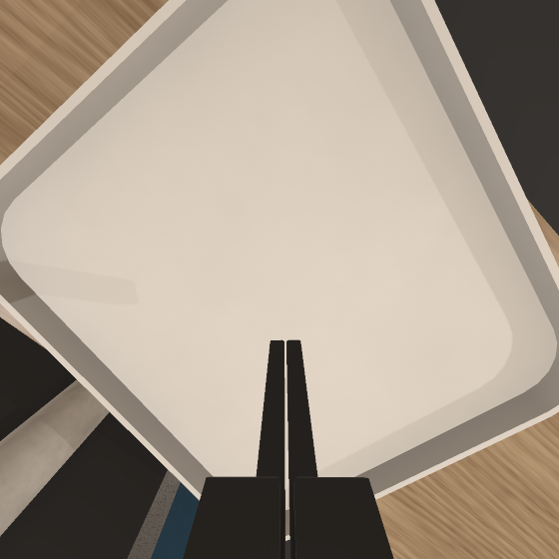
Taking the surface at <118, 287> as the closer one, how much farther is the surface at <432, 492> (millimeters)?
43 mm
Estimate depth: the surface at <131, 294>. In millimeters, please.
179 mm
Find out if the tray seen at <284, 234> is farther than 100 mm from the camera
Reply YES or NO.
YES
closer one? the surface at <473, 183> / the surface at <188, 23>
the surface at <188, 23>
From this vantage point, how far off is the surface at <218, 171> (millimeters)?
157 mm
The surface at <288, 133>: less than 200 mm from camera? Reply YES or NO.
YES
